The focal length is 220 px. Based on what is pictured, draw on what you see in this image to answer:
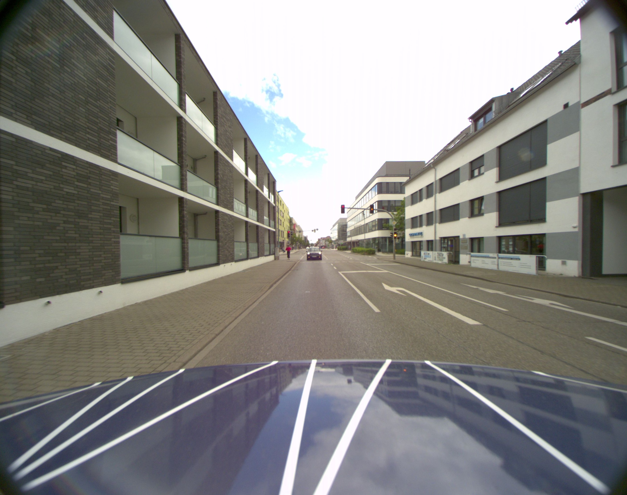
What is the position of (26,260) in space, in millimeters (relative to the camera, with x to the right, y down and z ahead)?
(-4760, 171, 3640)

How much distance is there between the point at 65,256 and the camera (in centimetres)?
421

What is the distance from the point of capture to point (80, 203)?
14.7 feet

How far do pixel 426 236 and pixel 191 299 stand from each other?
72.5 feet

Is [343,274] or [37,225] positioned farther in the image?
[343,274]

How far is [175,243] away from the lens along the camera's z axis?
7.76 meters

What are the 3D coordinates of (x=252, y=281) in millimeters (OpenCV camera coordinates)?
(-2937, 1509, 10400)

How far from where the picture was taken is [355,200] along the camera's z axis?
226 feet

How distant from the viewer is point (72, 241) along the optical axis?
4.32 meters

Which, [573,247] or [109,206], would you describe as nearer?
[109,206]

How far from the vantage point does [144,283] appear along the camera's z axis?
6249 millimetres

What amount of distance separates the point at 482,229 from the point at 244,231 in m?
16.2

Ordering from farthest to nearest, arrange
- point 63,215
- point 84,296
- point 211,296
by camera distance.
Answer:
point 211,296 > point 84,296 > point 63,215

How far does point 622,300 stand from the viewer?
6.05 metres

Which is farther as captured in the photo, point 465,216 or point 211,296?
point 465,216

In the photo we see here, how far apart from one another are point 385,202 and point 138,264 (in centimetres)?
4816

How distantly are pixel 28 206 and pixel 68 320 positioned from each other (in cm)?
217

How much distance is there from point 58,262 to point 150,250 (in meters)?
2.37

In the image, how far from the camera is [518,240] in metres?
12.6

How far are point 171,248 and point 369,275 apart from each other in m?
9.08

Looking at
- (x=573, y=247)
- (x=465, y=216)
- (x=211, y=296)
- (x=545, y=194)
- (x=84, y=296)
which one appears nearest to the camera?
(x=84, y=296)

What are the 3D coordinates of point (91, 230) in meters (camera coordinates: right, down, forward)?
(-4.74, -0.42, 4.69)

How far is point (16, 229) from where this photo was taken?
353cm
